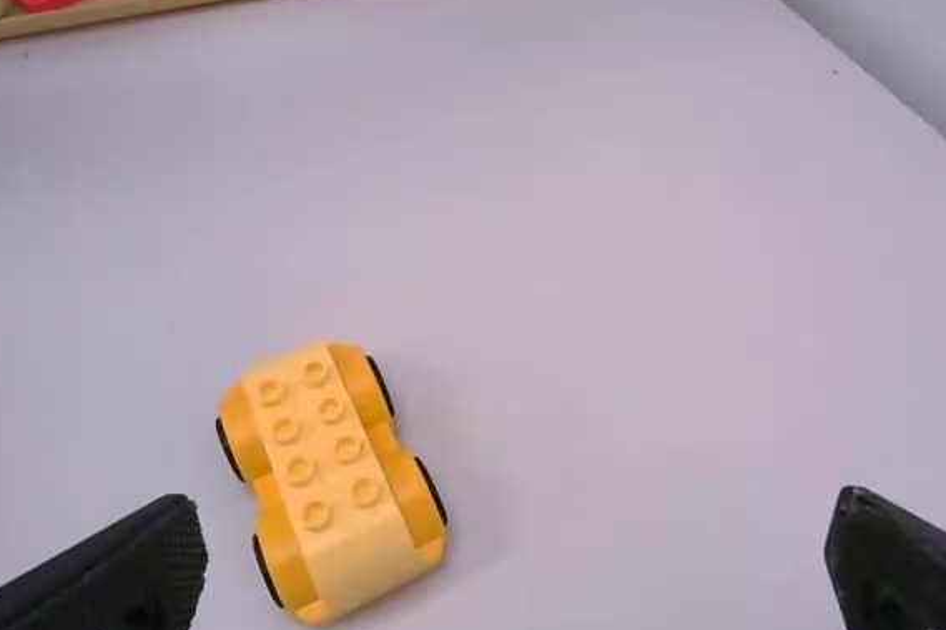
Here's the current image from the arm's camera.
How far is it from the fingertips to the dark wheel @ (443, 521)?
(A) 64 mm
(B) 30 mm
(C) 139 mm
(C) 139 mm
